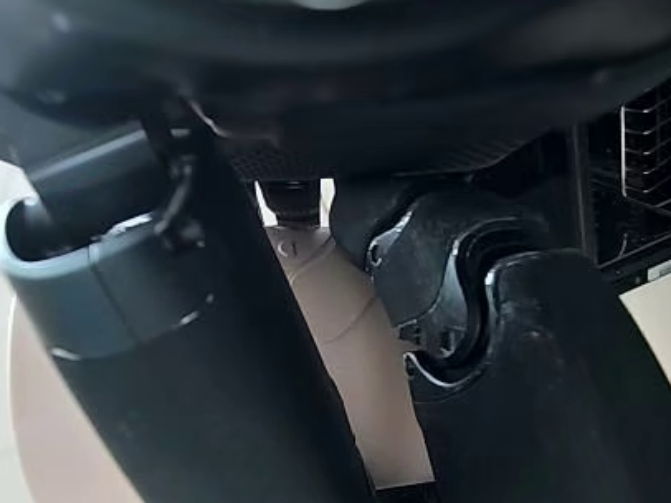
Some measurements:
Depth reading at pixel (273, 262), in meters?
0.071m
Depth reading at pixel (582, 343), in meters?
0.082m
Depth reading at pixel (71, 96), in meters?
0.053m
Depth reading at pixel (164, 482), in meters?
0.064m
Depth reading at pixel (48, 250), in meters?
0.060m
Depth reading at pixel (195, 435), in meters?
0.062m
does pixel (580, 386) exceed 0.2m in distance from the camera
(Y/N)
N
Work out how far pixel (273, 262) is from pixel (580, 386). Measure in meters.
0.054m
